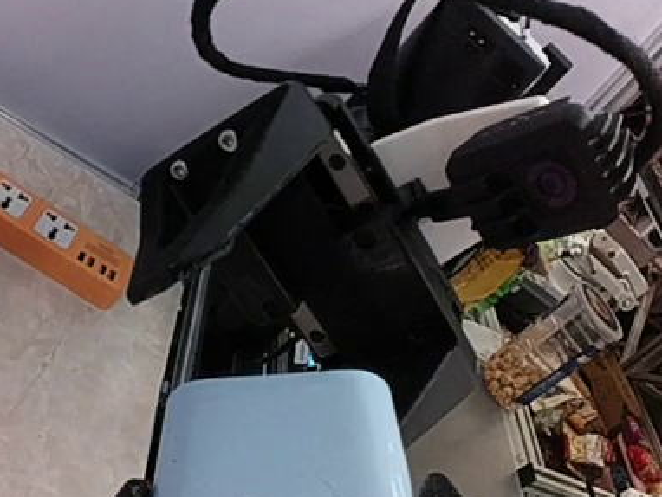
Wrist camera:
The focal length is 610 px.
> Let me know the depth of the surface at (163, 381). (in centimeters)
roughly 51.4 cm
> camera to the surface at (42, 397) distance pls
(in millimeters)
roughly 418 mm
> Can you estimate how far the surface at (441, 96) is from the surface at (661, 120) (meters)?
roughly 0.121 m
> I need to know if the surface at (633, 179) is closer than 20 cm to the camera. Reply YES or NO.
YES
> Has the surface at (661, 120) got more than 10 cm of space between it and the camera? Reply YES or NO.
YES
